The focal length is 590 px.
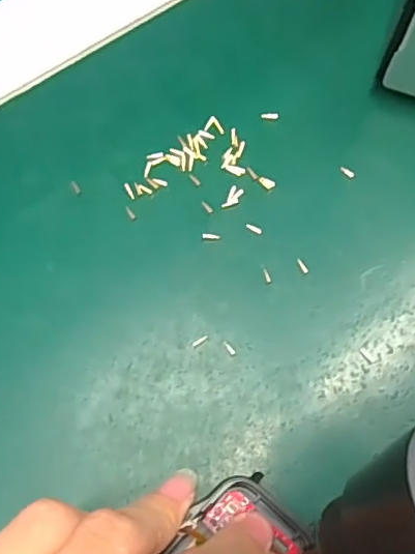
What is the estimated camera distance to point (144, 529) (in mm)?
133

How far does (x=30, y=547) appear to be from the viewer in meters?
0.126

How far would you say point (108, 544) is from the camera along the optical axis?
122 mm

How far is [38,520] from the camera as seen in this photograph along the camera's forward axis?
0.131 m

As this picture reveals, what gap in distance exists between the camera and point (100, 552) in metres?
0.121
